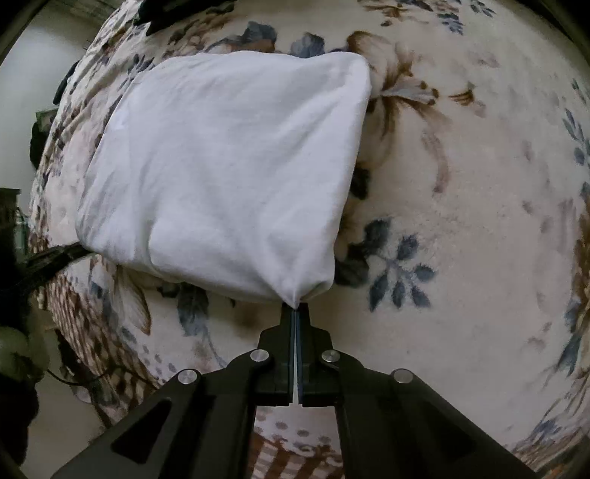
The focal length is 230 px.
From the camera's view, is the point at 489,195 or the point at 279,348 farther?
the point at 489,195

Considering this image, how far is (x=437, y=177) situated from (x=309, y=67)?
0.375 ft

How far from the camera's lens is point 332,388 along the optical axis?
0.07 metres

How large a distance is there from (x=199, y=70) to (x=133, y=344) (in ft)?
0.99

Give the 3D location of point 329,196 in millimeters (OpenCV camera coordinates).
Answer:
(17, -21, 112)

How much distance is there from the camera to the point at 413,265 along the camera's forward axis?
141mm

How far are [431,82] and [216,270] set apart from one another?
0.22m

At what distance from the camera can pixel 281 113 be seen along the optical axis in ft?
0.41

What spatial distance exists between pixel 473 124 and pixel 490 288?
12.6 centimetres

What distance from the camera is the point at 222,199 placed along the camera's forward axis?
127 millimetres

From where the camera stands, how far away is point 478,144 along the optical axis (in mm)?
125

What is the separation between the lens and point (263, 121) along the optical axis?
0.418ft

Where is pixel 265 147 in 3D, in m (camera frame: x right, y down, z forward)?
(-0.017, -0.053, 0.126)

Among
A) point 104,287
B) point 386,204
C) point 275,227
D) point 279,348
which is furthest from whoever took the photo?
point 104,287

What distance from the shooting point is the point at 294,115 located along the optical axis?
0.409 ft

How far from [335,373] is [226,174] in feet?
0.38

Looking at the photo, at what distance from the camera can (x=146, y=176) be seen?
141 millimetres

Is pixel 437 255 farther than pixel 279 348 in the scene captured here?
Yes

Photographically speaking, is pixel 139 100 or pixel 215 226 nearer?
pixel 215 226

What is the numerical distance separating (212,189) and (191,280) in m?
0.06

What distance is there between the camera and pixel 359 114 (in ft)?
0.38

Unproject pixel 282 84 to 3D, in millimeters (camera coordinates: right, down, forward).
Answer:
(-8, -99, 125)

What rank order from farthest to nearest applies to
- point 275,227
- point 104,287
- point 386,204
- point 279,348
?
point 104,287 > point 386,204 > point 275,227 > point 279,348
